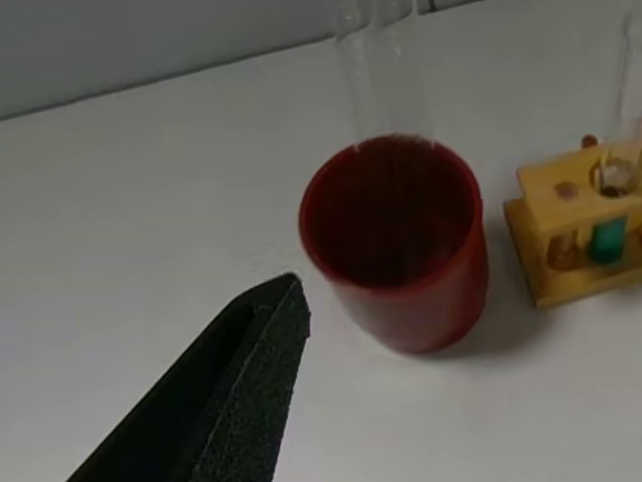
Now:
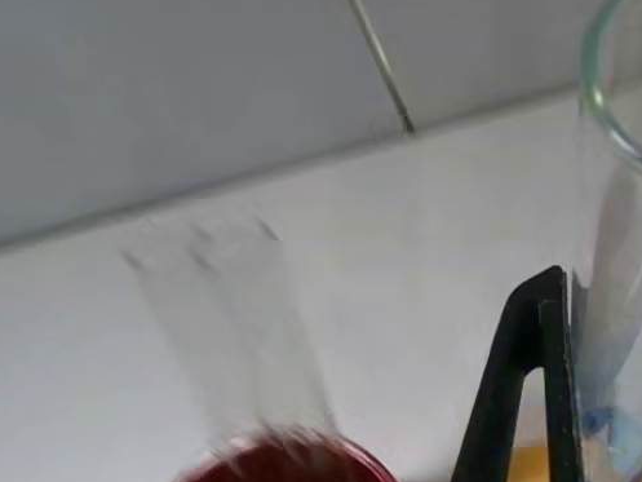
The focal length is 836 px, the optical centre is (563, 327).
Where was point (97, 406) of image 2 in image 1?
[215, 190]
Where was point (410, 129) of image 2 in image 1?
[434, 9]
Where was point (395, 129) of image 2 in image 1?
[424, 9]
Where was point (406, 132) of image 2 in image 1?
[431, 11]
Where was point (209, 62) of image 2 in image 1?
out of view
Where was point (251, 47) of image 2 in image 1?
out of view
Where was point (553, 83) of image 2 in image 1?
out of view
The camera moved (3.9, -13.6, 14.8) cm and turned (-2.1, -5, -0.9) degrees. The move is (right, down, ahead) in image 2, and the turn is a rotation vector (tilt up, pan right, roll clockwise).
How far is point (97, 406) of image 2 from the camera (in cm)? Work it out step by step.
Same point in image 1: (215, 190)
Lens distortion: small
Corrected for the turn = (215, 190) rotated by (2.1, 5, 0.9) degrees = (298, 158)
Shift in y = 158 - 406 = -248 px
Pixels from centre = 158 - 327 = -169 px
Depth = (focal length * move down - pixels from centre * move ahead) / shift = (836 * (-13.6) - (-169) * 14.8) / (-248) = (-11369.6 - (-2501.2)) / (-248) = -8868.4 / (-248) = 35.8 cm
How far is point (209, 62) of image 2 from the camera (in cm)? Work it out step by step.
Same point in image 1: out of view, so can't triangulate
Depth by eye ≈ 31.5 cm
